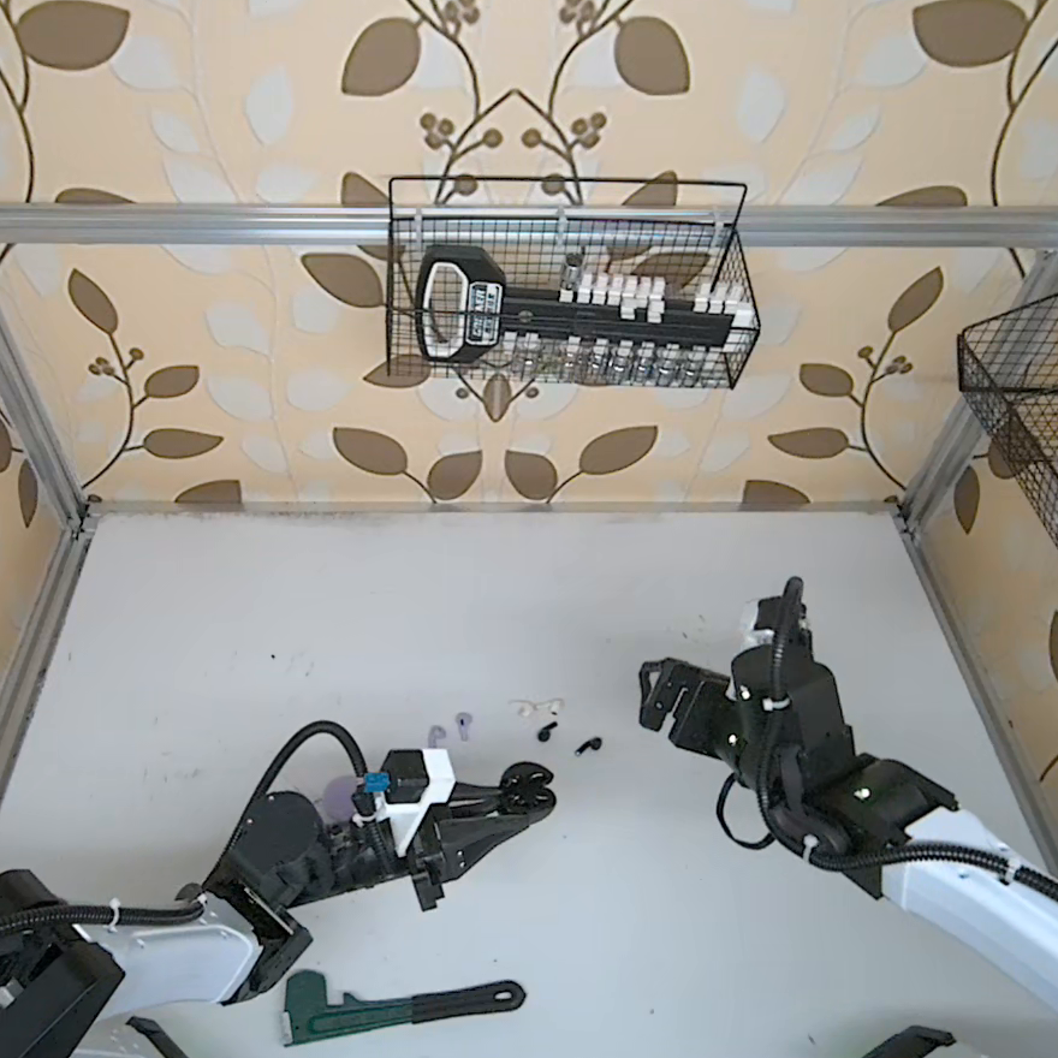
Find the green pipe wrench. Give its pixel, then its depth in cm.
(310, 1014), 80.1 cm
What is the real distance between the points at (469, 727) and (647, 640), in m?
0.254
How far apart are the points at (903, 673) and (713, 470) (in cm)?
35.5
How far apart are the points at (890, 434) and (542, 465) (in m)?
0.455
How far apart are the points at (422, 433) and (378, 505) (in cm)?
13.8
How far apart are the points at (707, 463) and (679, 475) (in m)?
0.040
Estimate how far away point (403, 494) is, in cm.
124.1
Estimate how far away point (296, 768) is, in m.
0.734
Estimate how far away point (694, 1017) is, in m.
0.823
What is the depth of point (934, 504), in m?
1.217
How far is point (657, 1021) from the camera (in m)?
0.818
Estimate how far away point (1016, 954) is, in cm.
49.3
